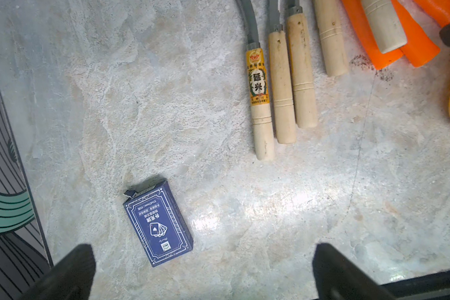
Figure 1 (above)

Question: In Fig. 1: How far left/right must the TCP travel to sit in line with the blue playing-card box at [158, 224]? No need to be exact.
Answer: Left: 57 millimetres

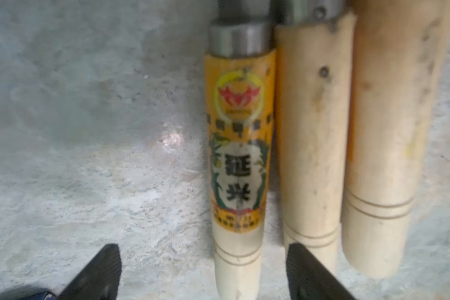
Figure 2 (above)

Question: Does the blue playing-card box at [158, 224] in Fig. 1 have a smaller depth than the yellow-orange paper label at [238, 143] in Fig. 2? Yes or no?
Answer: No

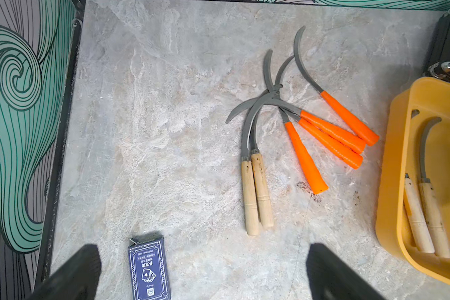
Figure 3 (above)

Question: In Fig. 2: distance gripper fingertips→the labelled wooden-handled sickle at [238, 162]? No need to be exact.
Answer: Approx. 47 millimetres

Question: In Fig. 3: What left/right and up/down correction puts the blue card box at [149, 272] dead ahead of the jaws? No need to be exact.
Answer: Left: 89 millimetres; down: 294 millimetres

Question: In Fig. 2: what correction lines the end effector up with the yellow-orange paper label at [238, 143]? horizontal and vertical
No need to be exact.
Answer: Right: 11 millimetres; up: 53 millimetres

